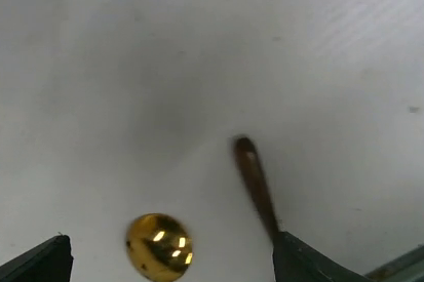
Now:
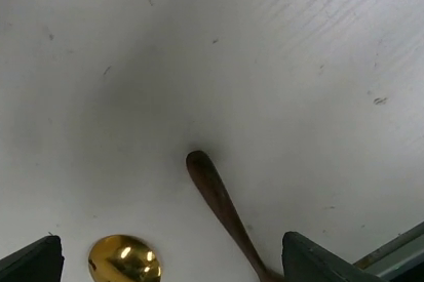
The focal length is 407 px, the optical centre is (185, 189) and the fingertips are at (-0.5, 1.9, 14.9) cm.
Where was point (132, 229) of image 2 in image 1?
[171, 210]
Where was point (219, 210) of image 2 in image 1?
[256, 200]
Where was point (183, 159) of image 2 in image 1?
[229, 146]
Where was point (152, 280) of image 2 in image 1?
[180, 266]
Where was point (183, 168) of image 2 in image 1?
[228, 155]
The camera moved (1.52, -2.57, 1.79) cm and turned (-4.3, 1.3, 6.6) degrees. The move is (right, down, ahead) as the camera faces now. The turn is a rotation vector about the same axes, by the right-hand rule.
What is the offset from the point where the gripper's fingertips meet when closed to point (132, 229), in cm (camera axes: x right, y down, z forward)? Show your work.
Same point in image 1: (171, 210)
Lens distortion: small
Without the rotation = (171, 210) rotated by (4.3, -1.3, -6.6) degrees = (163, 182)
Disparity in y = 182 − 229 = -47 px
Pixels from centre = 182 − 189 = -7 px
Depth = (focal length × move down − pixels from centre × move ahead) / disparity = (407 × (-2.57) − (-7) × 1.79) / (-47) = (-1045.99 − (-12.53)) / (-47) = -1033.46 / (-47) = 22.0 cm
Right of the camera = (x − centre x) × depth / focal length = (132 − 185) × 22.0 / 407 = -2.9 cm
Down from the camera = (y − centre y) × depth / focal length = (229 − 189) × 22.0 / 407 = 2.2 cm
Offset = (right, down, depth) − fingertips = (-2.9, 2.2, 22.0) − (-0.5, 1.9, 14.9) = (-2.4, 0.3, 7.1) cm
Between the fingers? no
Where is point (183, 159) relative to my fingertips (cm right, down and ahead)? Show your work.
Same point in image 1: (229, 146)
Lens distortion: small
Without the rotation = (229, 146) rotated by (4.3, -1.3, -6.6) degrees = (213, 111)
Disparity in y = 111 − 159 = -48 px
Pixels from centre = 111 − 189 = -78 px
Depth = (focal length × move down − pixels from centre × move ahead) / disparity = (407 × (-2.57) − (-78) × 1.79) / (-48) = (-1045.99 − (-139.62)) / (-48) = -906.37 / (-48) = 18.9 cm
Right of the camera = (x − centre x) × depth / focal length = (183 − 185) × 18.9 / 407 = -0.1 cm
Down from the camera = (y − centre y) × depth / focal length = (159 − 189) × 18.9 / 407 = -1.4 cm
Offset = (right, down, depth) − fingertips = (-0.1, -1.4, 18.9) − (-0.5, 1.9, 14.9) = (0.4, -3.3, 4.0) cm
Between the fingers? no
